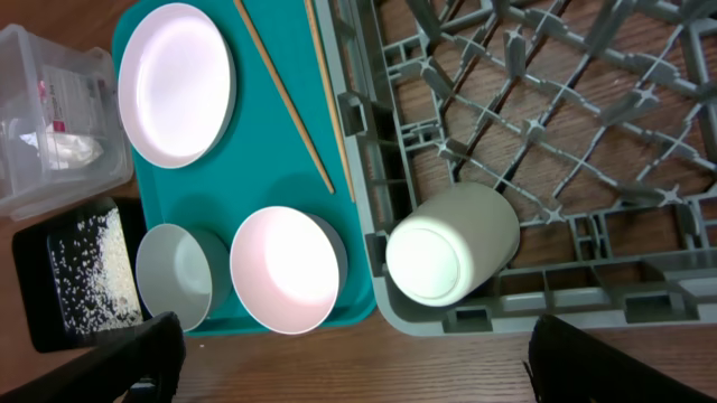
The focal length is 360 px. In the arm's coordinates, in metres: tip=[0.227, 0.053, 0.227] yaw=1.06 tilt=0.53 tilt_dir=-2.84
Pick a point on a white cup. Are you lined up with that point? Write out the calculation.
White cup: at (454, 241)
Spot straight below the gripper: (439, 247)
Error right in the picture ≈ 0.007 m
Error up in the picture ≈ 0.004 m
Picture right, in the arm's axes = (cos(yaw), sin(yaw)) = (cos(1.06), sin(1.06)) = (0.489, 0.872)
Picture up, in the arm's axes = (-sin(yaw), cos(yaw)) = (-0.872, 0.489)
Move = error right * picture right + error up * picture up = 0.007 * (0.489, 0.872) + 0.004 * (-0.872, 0.489) = (0.000, 0.008) m
New position = tip + move = (0.227, 0.053) + (0.000, 0.008) = (0.227, 0.061) m
Distance to move = sqrt(0.000^2 + 0.008^2) = 0.008 m
Lined up (within 0.02 m)? 0.008 < 0.02, so yes
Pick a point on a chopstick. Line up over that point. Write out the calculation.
Chopstick: at (322, 172)
Spot straight below the gripper: (439, 247)
Error right in the picture ≈ -0.137 m
Error up in the picture ≈ 0.041 m
Picture right, in the arm's axes = (cos(yaw), sin(yaw)) = (cos(1.06), sin(1.06)) = (0.489, 0.872)
Picture up, in the arm's axes = (-sin(yaw), cos(yaw)) = (-0.872, 0.489)
Move = error right * picture right + error up * picture up = -0.137 * (0.489, 0.872) + 0.041 * (-0.872, 0.489) = (-0.103, -0.099) m
New position = tip + move = (0.227, 0.053) + (-0.103, -0.099) = (0.124, -0.046) m
Distance to move = sqrt((-0.103)^2 + (-0.099)^2) = 0.143 m
Already lined up (within 0.02 m)? 0.143 >= 0.02, so no
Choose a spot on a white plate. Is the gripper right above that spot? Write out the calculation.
White plate: at (177, 83)
Spot straight below the gripper: (439, 247)
Error right in the picture ≈ -0.336 m
Error up in the picture ≈ 0.148 m
Picture right, in the arm's axes = (cos(yaw), sin(yaw)) = (cos(1.06), sin(1.06)) = (0.489, 0.872)
Picture up, in the arm's axes = (-sin(yaw), cos(yaw)) = (-0.872, 0.489)
Move = error right * picture right + error up * picture up = -0.336 * (0.489, 0.872) + 0.148 * (-0.872, 0.489) = (-0.293, -0.221) m
New position = tip + move = (0.227, 0.053) + (-0.293, -0.221) = (-0.066, -0.168) m
Distance to move = sqrt((-0.293)^2 + (-0.221)^2) = 0.367 m
Lined up (within 0.02 m)? 0.367 >= 0.02, so no
